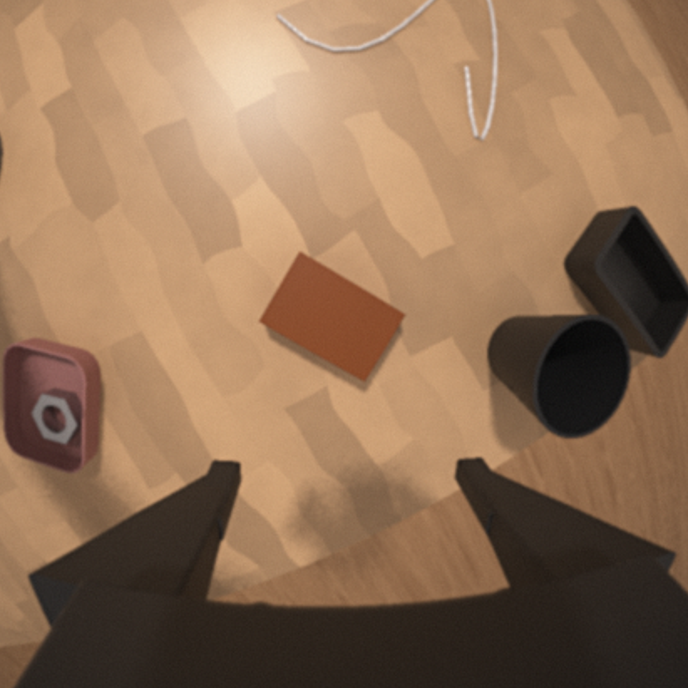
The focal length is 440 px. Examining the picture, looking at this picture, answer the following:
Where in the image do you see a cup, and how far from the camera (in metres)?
[568,370], 0.310 metres

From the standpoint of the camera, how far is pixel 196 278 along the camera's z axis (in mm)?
308

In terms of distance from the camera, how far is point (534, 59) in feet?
0.982

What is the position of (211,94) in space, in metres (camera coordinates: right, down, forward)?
(-0.099, -0.187, 0.283)

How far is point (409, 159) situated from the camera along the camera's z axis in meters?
0.307

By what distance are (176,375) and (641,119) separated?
48.2 centimetres

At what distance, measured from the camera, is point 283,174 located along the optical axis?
0.300 metres

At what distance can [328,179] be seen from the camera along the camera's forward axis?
304mm

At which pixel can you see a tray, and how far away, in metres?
(37, 379), 0.306 metres

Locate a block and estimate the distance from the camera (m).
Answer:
[332, 317], 0.290 m

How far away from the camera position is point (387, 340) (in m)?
0.296

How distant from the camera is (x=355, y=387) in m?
0.334

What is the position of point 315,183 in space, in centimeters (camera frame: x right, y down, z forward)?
(-2.0, -11.7, 30.4)

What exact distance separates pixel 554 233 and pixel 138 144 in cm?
34.2

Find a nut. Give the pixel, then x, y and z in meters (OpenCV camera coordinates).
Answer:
[52, 421], at (-0.240, 0.070, 0.306)

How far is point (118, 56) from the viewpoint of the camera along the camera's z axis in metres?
0.267

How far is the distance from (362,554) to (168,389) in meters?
1.189
